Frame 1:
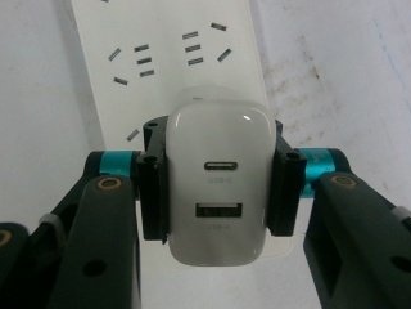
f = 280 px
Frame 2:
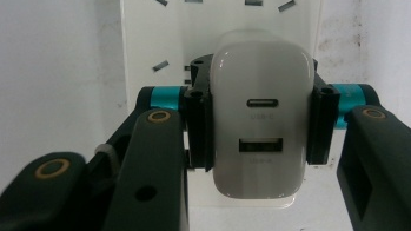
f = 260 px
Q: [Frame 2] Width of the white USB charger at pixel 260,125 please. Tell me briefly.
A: About 3.2 centimeters across.
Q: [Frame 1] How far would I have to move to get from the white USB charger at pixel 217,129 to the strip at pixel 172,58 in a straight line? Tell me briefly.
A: Close to 6.7 centimeters.
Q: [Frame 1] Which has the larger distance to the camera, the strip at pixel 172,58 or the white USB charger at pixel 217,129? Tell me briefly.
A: The strip is deeper.
